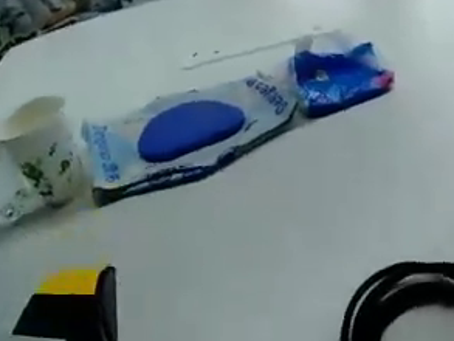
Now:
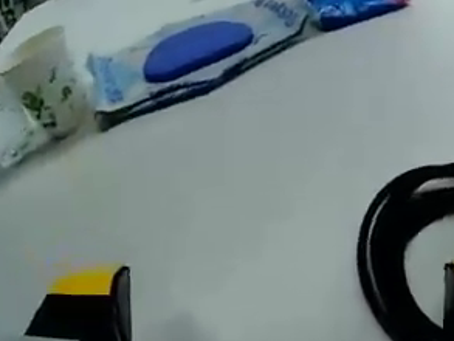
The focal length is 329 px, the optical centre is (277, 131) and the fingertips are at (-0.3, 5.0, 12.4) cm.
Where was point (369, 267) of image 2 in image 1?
out of view
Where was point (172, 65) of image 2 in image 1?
[168, 146]
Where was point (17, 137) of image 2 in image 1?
[13, 198]
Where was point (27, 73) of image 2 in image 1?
[27, 145]
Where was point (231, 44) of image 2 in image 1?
[224, 128]
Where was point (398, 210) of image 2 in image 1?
[379, 301]
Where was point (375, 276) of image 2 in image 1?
out of view
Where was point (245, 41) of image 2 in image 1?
[237, 125]
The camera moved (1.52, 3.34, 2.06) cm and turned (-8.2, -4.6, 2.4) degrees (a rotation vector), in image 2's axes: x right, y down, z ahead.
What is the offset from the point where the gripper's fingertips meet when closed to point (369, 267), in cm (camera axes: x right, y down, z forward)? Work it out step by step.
Same point in image 1: out of view, so can't triangulate
Depth by eye ≈ 13.7 cm
Right of the camera ≈ 4.2 cm
Down from the camera ≈ 6.1 cm
Offset = (right, down, depth) - fingertips = (4.2, 6.1, 13.7) - (-0.3, 5.0, 12.4) = (4.5, 1.1, 1.3) cm
If I closed now, would that point be between the fingertips? maybe
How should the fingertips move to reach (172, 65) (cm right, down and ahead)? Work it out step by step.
Same point in image 1: (168, 146)
Lens distortion: too large to triangulate
Depth by eye ≈ 27.8 cm
Right of the camera ≈ -9.3 cm
Down from the camera ≈ -5.9 cm
Offset = (right, down, depth) - fingertips = (-9.3, -5.9, 27.8) - (-0.3, 5.0, 12.4) = (-9.0, -10.9, 15.4) cm
If I closed now, would that point be between the fingertips? no
